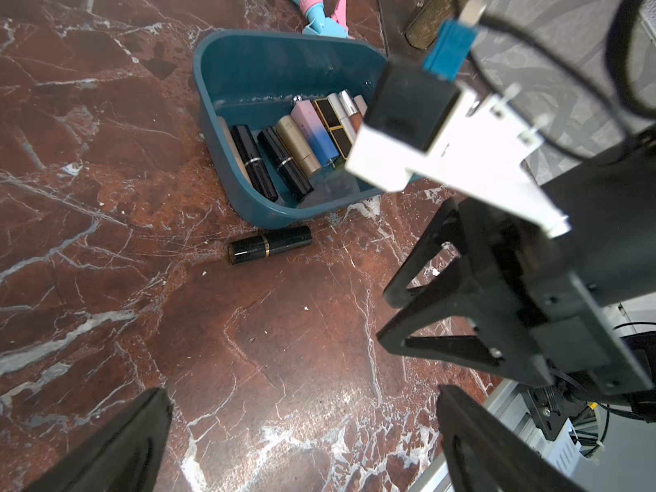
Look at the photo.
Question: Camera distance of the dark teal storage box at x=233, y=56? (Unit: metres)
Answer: 0.242m or so.

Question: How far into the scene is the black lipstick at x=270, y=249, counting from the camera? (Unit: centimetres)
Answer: Approximately 24.2cm.

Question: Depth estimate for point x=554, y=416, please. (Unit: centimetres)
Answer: It's about 38.9cm away.

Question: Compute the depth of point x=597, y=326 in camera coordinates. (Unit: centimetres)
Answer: 10.5cm, roughly.

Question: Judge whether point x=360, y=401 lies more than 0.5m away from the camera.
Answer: No.

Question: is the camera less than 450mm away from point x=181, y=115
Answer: Yes.

